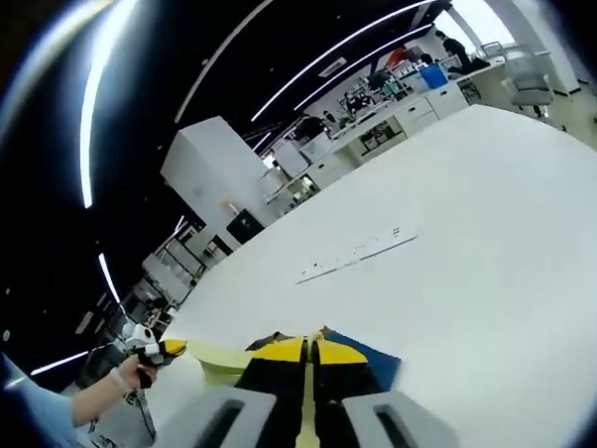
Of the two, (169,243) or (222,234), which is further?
(169,243)

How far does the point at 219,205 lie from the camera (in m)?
2.961

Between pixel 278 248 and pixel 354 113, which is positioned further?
pixel 354 113

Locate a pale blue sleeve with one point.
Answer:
[37,423]

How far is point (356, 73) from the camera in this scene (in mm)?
4869

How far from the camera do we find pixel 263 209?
2.910 m

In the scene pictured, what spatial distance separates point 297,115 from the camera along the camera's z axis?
240.80 inches

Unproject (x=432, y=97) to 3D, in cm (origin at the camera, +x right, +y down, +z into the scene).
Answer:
(127.0, -126.8, 143.9)

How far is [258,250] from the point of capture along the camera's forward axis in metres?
1.003

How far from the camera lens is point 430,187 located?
1.214 feet

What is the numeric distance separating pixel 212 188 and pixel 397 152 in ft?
8.886

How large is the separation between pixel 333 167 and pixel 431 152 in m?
1.779

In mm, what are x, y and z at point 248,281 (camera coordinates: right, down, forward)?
(-184, 210, 727)

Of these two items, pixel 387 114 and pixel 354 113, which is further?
pixel 354 113

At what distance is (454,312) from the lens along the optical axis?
0.161 meters

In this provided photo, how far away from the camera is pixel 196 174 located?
2825 mm

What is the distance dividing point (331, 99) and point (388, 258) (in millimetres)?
6598

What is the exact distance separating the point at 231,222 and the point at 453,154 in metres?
2.710
